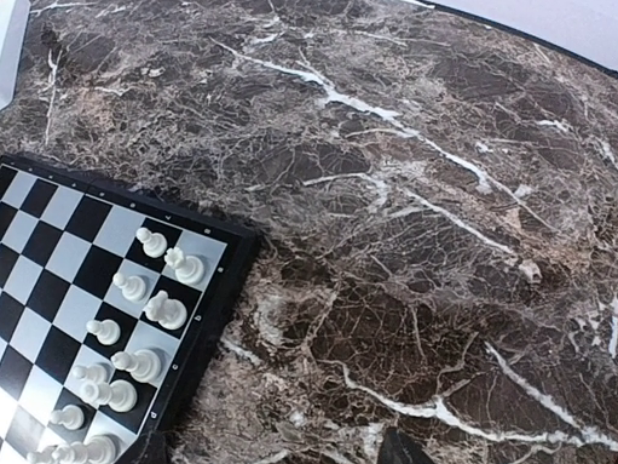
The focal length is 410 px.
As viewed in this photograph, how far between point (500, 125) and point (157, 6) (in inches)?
14.72

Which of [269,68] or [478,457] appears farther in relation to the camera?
[269,68]

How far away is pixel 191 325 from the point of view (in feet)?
0.751

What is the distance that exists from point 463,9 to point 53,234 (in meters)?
0.425

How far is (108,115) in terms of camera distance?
0.335m

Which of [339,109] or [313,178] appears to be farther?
[339,109]

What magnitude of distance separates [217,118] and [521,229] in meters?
0.237

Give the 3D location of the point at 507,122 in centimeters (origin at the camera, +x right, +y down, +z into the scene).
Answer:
(15.0, -8.2, 28.2)

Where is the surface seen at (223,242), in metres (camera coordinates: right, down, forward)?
(-0.052, 0.007, 0.249)

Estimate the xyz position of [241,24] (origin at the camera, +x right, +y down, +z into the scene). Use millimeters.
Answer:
(-62, -199, 361)

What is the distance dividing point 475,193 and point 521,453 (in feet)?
0.541

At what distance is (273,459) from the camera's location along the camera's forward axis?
0.683 ft

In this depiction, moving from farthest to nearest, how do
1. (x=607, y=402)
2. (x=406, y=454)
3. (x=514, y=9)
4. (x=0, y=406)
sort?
(x=514, y=9) > (x=0, y=406) > (x=607, y=402) > (x=406, y=454)

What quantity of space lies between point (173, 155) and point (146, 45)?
158mm

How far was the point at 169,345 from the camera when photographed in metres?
0.225

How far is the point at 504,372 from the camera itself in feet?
0.700

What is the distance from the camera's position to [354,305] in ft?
0.791

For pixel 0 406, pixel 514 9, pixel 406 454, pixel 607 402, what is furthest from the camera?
pixel 514 9

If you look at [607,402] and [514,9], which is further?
[514,9]

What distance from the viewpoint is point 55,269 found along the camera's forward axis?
0.256 m

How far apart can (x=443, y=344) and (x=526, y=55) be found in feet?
0.852

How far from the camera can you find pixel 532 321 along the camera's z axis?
223 millimetres

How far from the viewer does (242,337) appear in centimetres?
24.0
